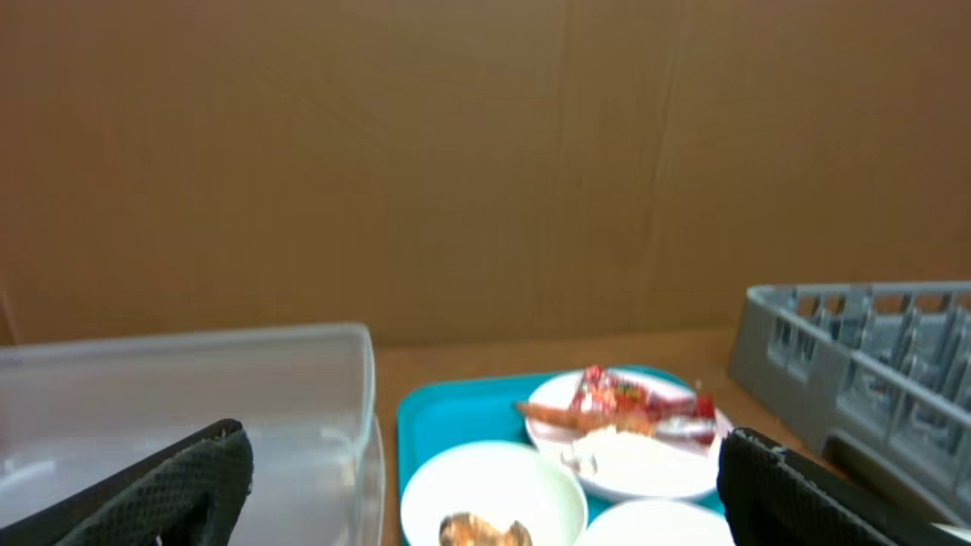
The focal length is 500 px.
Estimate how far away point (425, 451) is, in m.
0.436
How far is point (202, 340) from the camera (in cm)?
42.3
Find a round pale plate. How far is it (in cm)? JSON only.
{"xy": [493, 480], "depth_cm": 36.3}
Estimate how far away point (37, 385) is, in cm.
40.1
